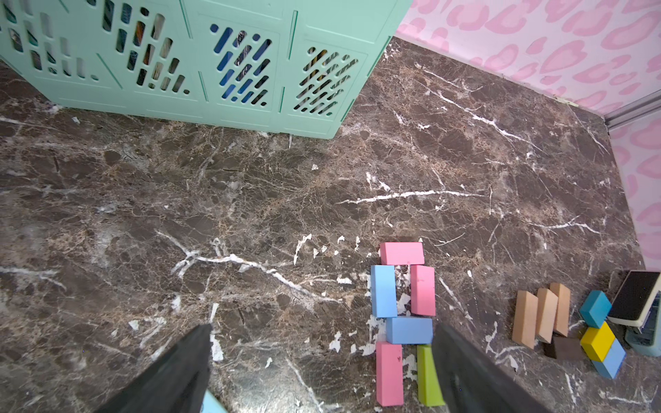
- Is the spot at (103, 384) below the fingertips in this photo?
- Yes.
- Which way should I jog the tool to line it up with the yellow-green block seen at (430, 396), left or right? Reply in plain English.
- To reach the yellow-green block seen at (430, 396), the hand has to go right.
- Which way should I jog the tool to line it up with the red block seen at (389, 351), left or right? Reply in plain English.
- To reach the red block seen at (389, 351), the hand has to go right.
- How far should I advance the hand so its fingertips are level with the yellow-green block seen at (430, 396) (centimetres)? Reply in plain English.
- Measured along the approach axis, the fingertips are short of the yellow-green block seen at (430, 396) by 9.1 cm.
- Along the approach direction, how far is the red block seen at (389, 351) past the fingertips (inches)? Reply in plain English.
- Along the gripper's pointing direction, the red block seen at (389, 351) lies ahead of the fingertips by 4.5 in.
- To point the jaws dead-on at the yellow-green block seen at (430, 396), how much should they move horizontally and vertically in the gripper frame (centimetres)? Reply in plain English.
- The alignment correction needed for the yellow-green block seen at (430, 396) in the end effector's frame is 13.2 cm right and 23.4 cm down.
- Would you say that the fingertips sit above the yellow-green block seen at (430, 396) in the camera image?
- Yes.
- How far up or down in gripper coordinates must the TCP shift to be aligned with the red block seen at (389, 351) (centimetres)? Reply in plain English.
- In gripper coordinates, the vertical correction needed to align with the red block seen at (389, 351) is 18.8 cm down.
